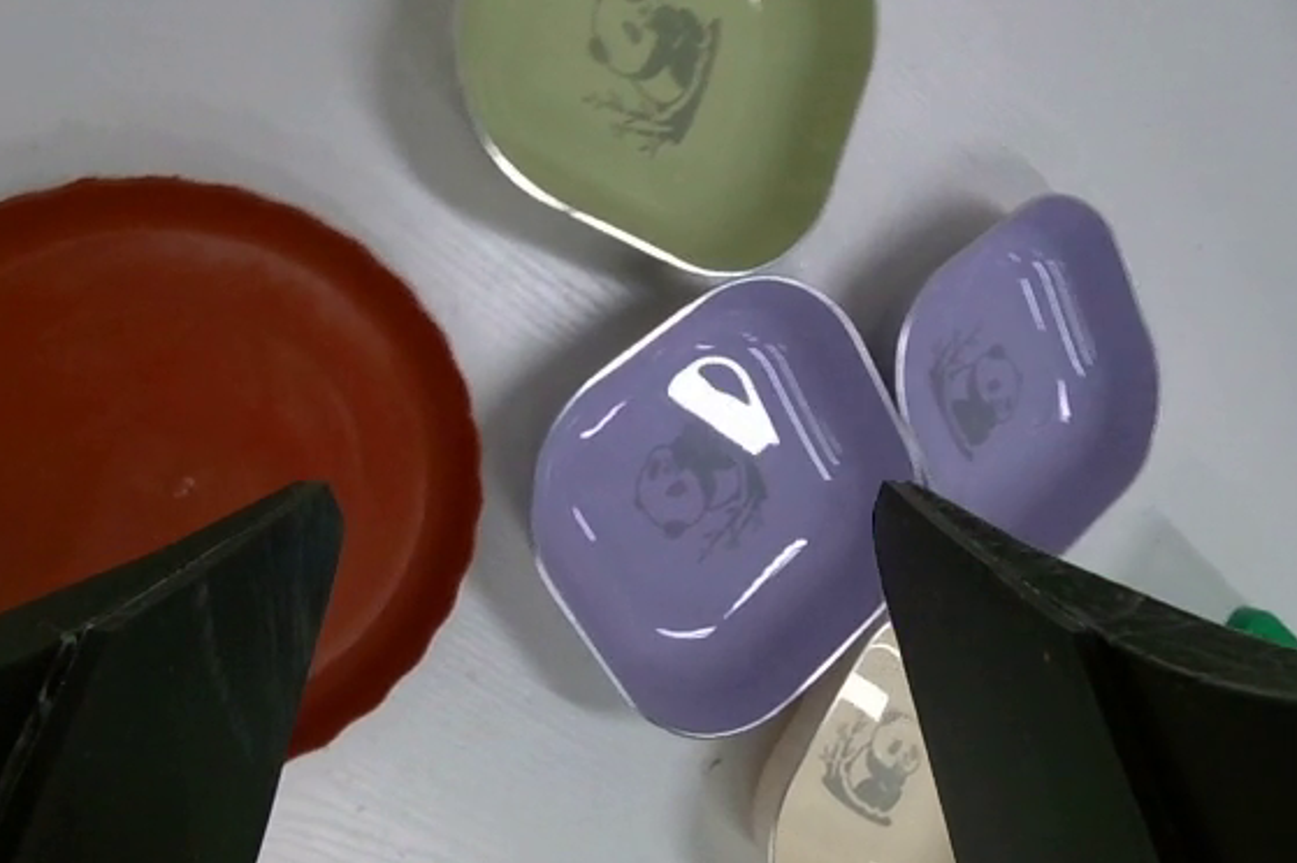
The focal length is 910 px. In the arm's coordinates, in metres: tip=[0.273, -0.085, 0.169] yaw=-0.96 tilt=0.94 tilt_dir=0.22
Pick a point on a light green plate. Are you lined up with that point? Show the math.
Light green plate: pixel (664, 38)
Where the gripper would land if it went straight down: (391, 432)
Offset right in the picture ≈ 0.097 m
Offset up in the picture ≈ 0.137 m
Picture right, in the arm's axes = (cos(yaw), sin(yaw)) = (cos(-0.96), sin(-0.96)) = (0.574, -0.819)
Picture up, in the arm's axes = (-sin(yaw), cos(yaw)) = (0.819, 0.574)
Move = offset right × picture right + offset up × picture up = 0.097 × (0.574, -0.819) + 0.137 × (0.819, 0.574) = (0.168, -0.001) m
New position = tip + move = (0.273, -0.085) + (0.168, -0.001) = (0.441, -0.086) m
Distance to move = √(0.168² + (-0.001)²) = 0.168 m
Lined up (within 0.02 m)? 0.168 ≥ 0.02, so no
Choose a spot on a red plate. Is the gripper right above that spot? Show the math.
Red plate: pixel (128, 353)
Where the gripper would land if it went straight down: (391, 432)
Offset right in the picture ≈ -0.073 m
Offset up in the picture ≈ 0.024 m
Picture right, in the arm's axes = (cos(yaw), sin(yaw)) = (cos(-0.96), sin(-0.96)) = (0.574, -0.819)
Picture up, in the arm's axes = (-sin(yaw), cos(yaw)) = (0.819, 0.574)
Move = offset right × picture right + offset up × picture up = -0.073 × (0.574, -0.819) + 0.024 × (0.819, 0.574) = (-0.022, 0.074) m
New position = tip + move = (0.273, -0.085) + (-0.022, 0.074) = (0.251, -0.011) m
Distance to move = √((-0.022)² + 0.074²) = 0.077 m
Lined up (within 0.02 m)? 0.077 ≥ 0.02, so no
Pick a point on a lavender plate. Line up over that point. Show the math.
Lavender plate: pixel (711, 474)
Where the gripper would land if it went straight down: (391, 432)
Offset right in the picture ≈ 0.120 m
Offset up in the picture ≈ -0.020 m
Picture right, in the arm's axes = (cos(yaw), sin(yaw)) = (cos(-0.96), sin(-0.96)) = (0.574, -0.819)
Picture up, in the arm's axes = (-sin(yaw), cos(yaw)) = (0.819, 0.574)
Move = offset right × picture right + offset up × picture up = 0.120 × (0.574, -0.819) + (-0.020) × (0.819, 0.574) = (0.052, -0.110) m
New position = tip + move = (0.273, -0.085) + (0.052, -0.110) = (0.325, -0.195) m
Distance to move = √(0.052² + (-0.110)²) = 0.122 m
Lined up before the move (within 0.02 m)? 0.122 ≥ 0.02, so no
